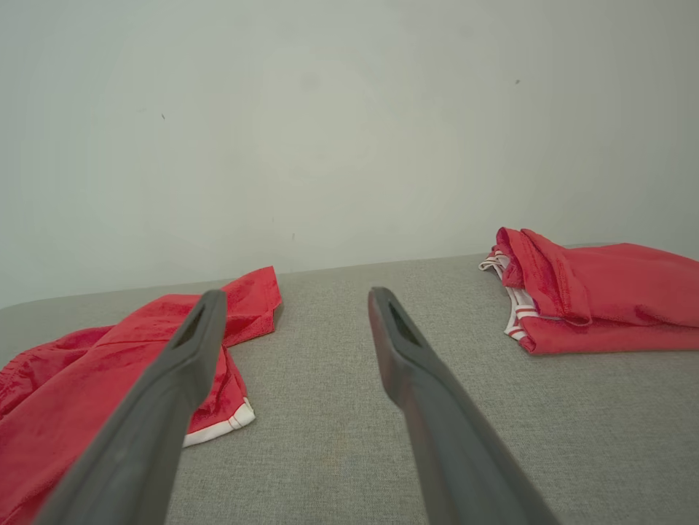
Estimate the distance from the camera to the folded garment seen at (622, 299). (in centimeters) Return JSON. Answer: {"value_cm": 30.3}
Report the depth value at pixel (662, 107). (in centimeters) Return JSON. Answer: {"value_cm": 57.5}
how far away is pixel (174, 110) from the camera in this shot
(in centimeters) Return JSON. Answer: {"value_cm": 59.4}
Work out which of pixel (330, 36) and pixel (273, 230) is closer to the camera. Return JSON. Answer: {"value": "pixel (330, 36)"}
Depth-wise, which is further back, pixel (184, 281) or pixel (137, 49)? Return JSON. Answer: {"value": "pixel (184, 281)"}
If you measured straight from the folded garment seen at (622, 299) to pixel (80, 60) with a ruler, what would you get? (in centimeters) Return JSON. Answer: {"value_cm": 82.1}
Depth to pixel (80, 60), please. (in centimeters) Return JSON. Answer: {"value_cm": 57.0}
